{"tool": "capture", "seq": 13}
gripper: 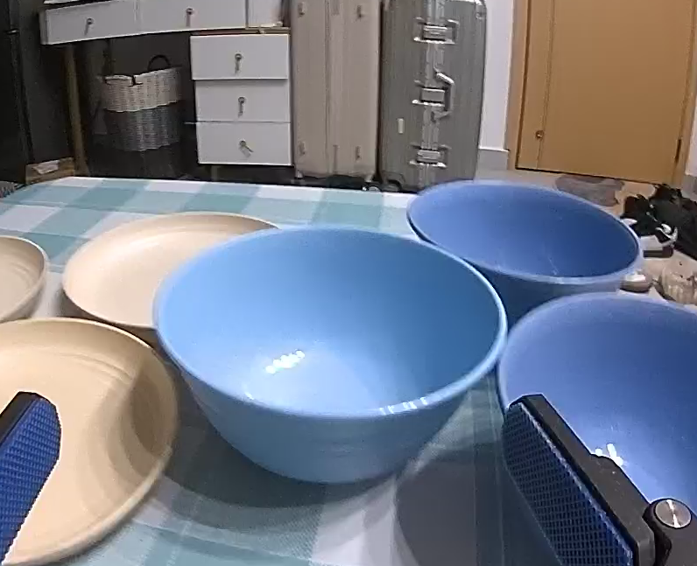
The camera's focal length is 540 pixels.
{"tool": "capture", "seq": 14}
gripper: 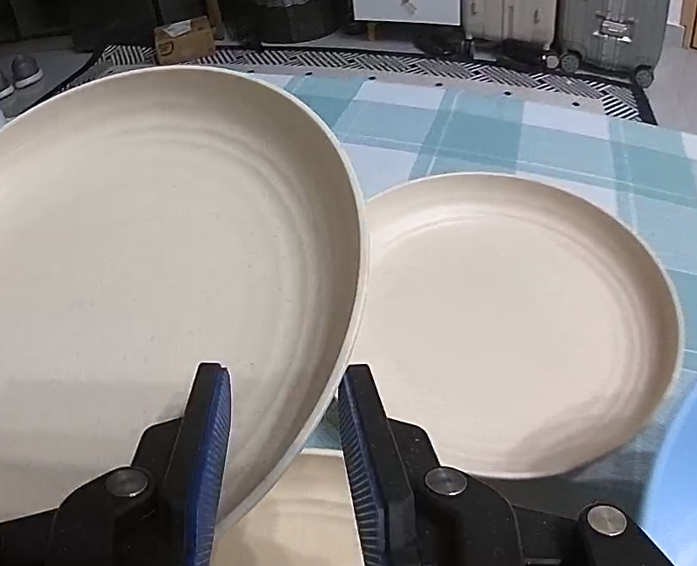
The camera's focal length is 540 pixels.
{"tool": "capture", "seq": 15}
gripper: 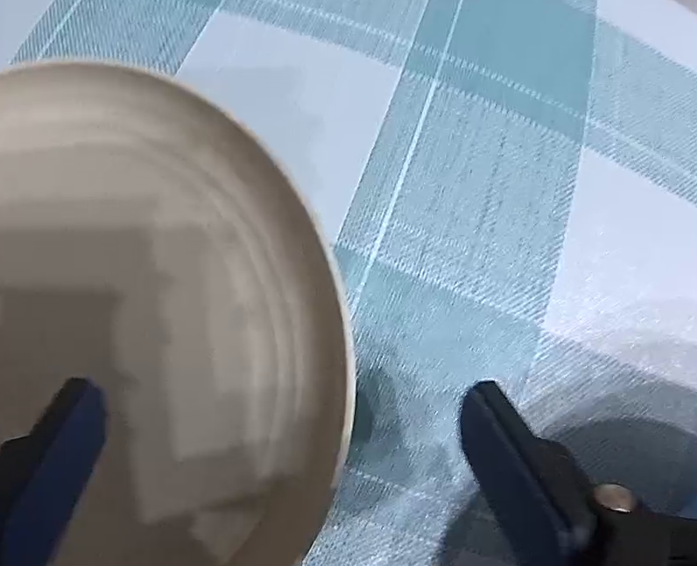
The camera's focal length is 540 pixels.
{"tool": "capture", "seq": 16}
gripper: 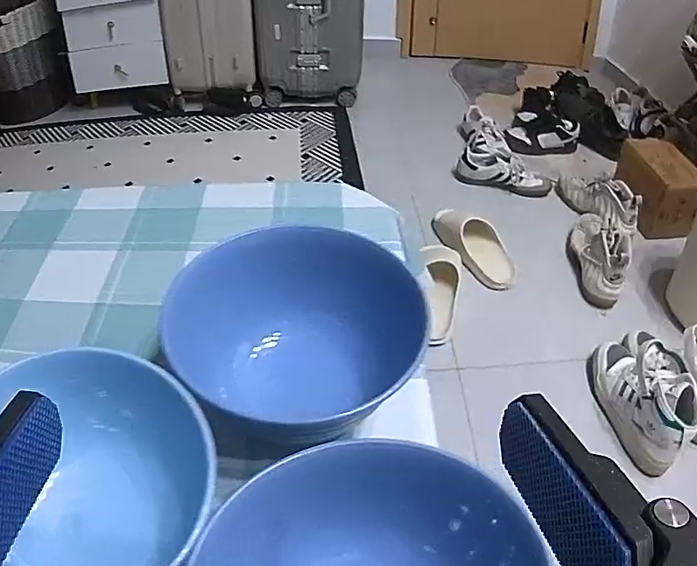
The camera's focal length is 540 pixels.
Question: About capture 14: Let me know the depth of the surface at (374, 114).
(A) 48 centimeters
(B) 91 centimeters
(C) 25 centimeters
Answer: (A)

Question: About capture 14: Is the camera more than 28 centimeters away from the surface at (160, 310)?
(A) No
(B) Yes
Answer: (A)

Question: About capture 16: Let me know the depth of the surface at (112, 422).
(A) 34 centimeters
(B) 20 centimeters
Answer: (A)

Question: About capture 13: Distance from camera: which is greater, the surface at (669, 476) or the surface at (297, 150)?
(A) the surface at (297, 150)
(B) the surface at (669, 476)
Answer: (A)

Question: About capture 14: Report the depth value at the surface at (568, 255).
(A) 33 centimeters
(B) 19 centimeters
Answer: (A)

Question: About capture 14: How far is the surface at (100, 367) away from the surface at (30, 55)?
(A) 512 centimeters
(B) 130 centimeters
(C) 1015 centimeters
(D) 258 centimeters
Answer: (D)

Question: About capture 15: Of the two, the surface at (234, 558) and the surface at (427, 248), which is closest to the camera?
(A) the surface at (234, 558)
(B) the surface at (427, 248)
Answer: (A)

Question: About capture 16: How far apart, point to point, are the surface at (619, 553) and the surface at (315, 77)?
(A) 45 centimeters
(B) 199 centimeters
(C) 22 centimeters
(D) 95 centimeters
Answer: (B)

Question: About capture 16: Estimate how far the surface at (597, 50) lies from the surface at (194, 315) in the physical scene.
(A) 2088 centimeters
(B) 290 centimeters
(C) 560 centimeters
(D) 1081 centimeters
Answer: (B)

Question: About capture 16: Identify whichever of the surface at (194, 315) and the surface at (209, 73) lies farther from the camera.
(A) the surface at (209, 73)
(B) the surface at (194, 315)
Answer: (A)

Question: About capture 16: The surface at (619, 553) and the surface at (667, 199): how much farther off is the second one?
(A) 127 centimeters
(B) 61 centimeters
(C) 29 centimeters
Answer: (A)

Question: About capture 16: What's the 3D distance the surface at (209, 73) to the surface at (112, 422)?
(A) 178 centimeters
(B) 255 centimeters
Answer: (A)

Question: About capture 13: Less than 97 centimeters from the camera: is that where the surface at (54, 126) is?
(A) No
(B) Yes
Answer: (A)

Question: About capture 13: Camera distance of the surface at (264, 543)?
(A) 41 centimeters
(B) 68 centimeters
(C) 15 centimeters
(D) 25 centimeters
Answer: (D)

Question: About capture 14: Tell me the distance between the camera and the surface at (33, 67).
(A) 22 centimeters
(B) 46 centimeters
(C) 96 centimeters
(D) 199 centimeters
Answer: (D)

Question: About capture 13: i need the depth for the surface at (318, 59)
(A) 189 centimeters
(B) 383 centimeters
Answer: (A)

